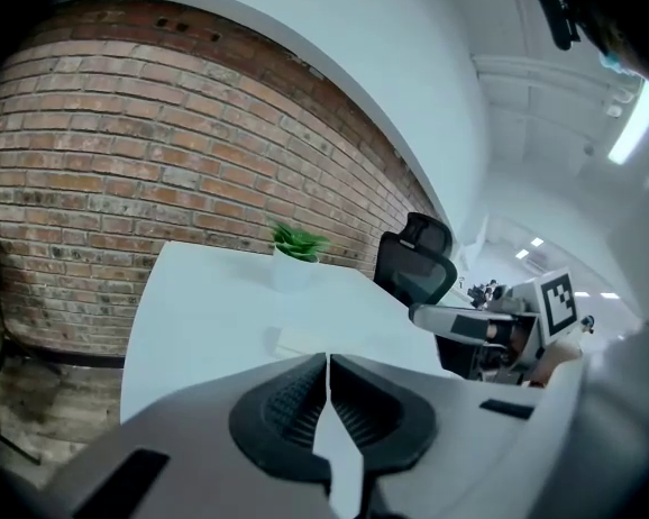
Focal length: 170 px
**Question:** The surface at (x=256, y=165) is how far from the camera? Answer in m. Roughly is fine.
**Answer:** around 0.54 m

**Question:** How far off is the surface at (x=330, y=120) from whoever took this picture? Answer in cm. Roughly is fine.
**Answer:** around 60 cm

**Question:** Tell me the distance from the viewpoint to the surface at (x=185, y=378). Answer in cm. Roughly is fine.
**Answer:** around 13 cm

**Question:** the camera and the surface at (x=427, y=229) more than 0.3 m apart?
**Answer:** yes

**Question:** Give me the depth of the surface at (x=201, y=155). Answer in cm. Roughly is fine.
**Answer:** around 42 cm

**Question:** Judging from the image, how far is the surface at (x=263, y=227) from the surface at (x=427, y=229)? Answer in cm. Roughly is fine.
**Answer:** around 74 cm

